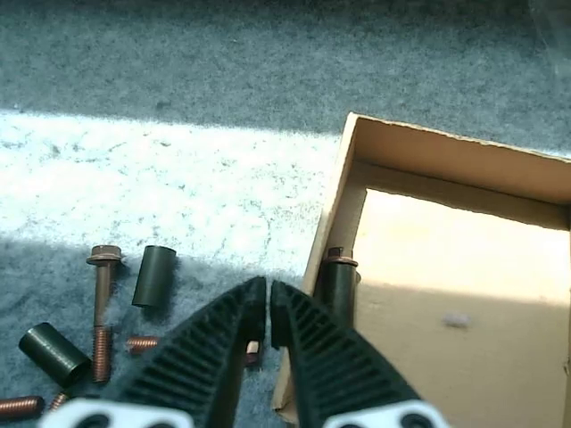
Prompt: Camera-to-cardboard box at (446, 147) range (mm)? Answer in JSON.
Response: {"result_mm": 223}

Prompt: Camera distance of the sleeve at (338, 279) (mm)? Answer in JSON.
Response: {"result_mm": 218}

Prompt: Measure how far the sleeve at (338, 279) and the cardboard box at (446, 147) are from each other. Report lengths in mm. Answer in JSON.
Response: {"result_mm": 94}

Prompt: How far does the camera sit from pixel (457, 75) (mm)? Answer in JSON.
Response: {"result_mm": 288}

